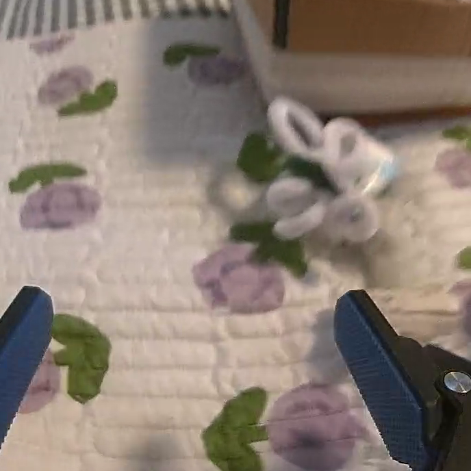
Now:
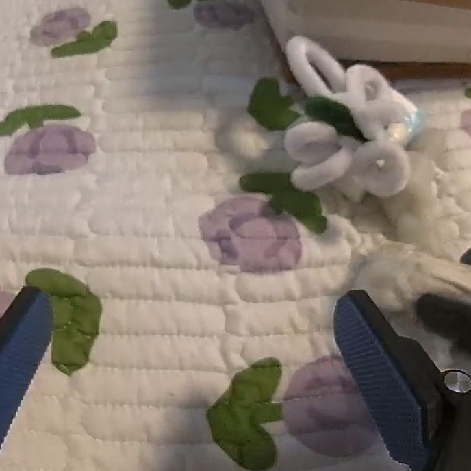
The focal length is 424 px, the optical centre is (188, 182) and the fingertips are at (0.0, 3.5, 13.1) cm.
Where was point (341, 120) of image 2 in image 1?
[317, 175]
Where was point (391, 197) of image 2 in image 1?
[364, 242]
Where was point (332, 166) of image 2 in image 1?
[309, 218]
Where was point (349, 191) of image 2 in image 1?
[330, 235]
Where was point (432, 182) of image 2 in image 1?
[405, 224]
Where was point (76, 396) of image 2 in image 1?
[89, 421]
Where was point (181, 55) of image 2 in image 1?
[175, 112]
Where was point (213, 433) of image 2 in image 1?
[207, 450]
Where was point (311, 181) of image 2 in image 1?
[291, 231]
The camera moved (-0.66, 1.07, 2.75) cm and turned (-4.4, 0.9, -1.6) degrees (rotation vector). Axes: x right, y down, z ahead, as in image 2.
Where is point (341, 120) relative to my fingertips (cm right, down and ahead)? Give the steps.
Same point in image 1: (317, 175)
Lens distortion: too large to triangulate
Depth by eye ≈ 18.3 cm
Right of the camera ≈ 7.0 cm
Down from the camera ≈ -2.9 cm
From the fingertips = (right, down, depth) - fingertips = (7.0, -2.9, 18.3) - (0.0, 3.5, 13.1) = (7.0, -6.4, 5.2) cm
Is that point where the fingertips would close? no
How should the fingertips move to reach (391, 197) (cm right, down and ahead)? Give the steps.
Same point in image 1: (364, 242)
Lens distortion: too large to triangulate
Depth by eye ≈ 18.9 cm
Right of the camera ≈ 9.9 cm
Down from the camera ≈ 0.7 cm
From the fingertips = (right, down, depth) - fingertips = (9.9, 0.7, 18.9) - (0.0, 3.5, 13.1) = (9.9, -2.8, 5.8) cm
Is that point where the fingertips would close? no
